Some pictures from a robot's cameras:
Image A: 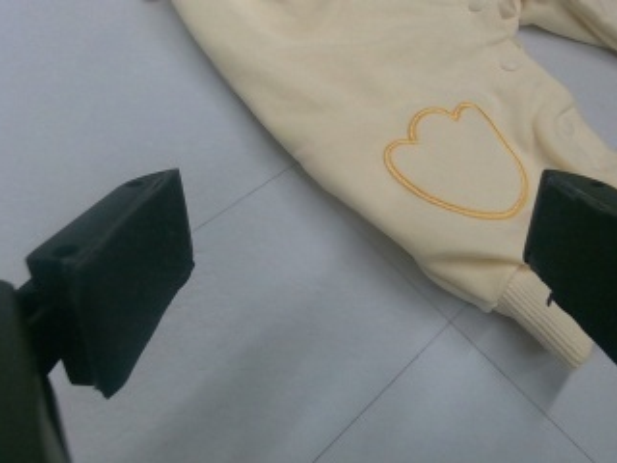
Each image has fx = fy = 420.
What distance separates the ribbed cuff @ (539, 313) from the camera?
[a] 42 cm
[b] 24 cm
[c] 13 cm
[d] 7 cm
[c]
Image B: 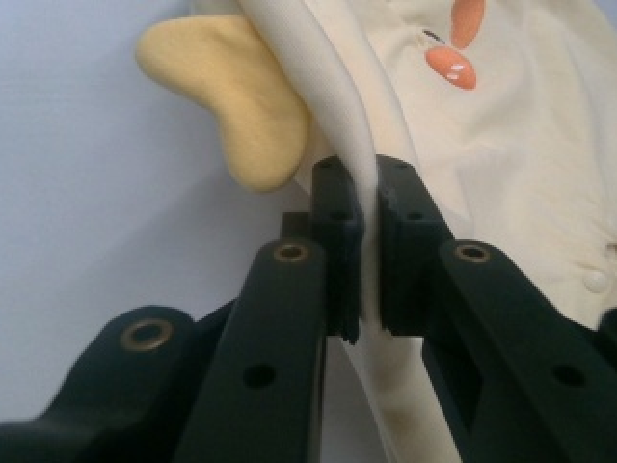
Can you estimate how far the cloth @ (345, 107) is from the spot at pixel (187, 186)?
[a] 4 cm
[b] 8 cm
[b]
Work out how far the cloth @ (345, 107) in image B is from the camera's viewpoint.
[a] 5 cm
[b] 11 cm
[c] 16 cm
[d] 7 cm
[b]
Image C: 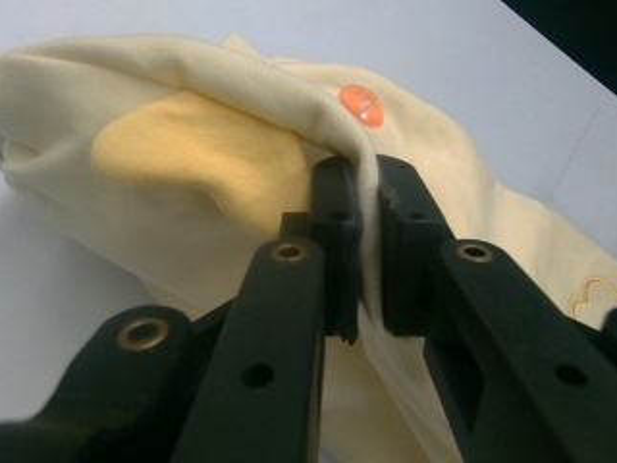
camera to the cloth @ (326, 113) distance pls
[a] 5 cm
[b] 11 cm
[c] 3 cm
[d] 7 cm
[b]
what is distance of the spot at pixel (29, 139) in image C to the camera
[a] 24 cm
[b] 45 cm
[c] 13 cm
[c]
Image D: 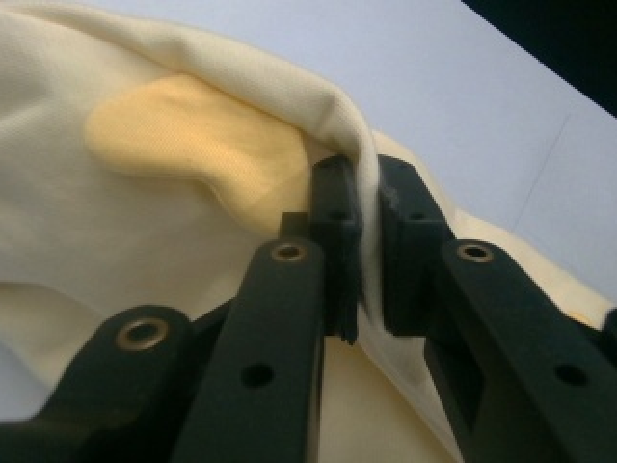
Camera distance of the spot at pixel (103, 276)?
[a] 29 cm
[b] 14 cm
[b]
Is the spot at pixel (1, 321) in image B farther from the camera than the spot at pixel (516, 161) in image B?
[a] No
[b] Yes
[a]
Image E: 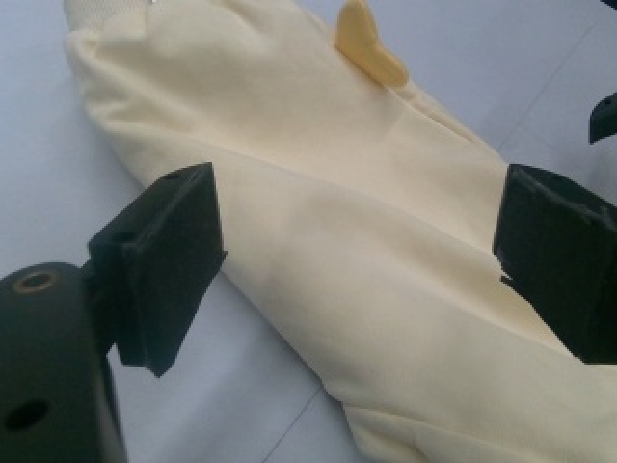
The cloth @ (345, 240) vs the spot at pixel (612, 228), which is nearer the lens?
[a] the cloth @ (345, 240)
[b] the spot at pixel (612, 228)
[b]
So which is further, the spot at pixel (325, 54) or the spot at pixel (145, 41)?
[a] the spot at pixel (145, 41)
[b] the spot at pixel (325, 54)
[b]
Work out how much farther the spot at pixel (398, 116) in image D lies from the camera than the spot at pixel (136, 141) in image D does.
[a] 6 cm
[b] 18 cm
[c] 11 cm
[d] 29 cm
[b]
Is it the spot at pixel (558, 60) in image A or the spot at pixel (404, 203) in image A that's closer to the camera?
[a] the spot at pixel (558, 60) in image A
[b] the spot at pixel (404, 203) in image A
[b]
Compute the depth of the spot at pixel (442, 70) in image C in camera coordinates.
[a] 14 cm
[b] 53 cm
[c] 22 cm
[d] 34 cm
[d]
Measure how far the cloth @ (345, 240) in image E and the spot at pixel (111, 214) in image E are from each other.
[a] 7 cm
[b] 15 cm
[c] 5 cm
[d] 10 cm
[d]
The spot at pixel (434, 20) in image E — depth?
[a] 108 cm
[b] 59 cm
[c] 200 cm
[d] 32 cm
[d]
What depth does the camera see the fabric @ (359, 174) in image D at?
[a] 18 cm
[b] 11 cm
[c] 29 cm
[b]
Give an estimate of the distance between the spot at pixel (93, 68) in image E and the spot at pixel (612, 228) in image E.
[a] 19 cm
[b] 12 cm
[a]
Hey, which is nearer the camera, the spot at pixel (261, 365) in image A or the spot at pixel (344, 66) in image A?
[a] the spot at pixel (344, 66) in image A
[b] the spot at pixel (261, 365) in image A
[b]
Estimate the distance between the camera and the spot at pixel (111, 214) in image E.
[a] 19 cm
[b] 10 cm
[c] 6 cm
[a]
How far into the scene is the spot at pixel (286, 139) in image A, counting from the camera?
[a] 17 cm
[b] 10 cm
[a]
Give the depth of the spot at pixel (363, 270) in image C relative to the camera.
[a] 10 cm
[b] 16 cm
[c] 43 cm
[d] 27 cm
[a]
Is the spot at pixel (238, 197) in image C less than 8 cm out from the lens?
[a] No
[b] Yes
[a]
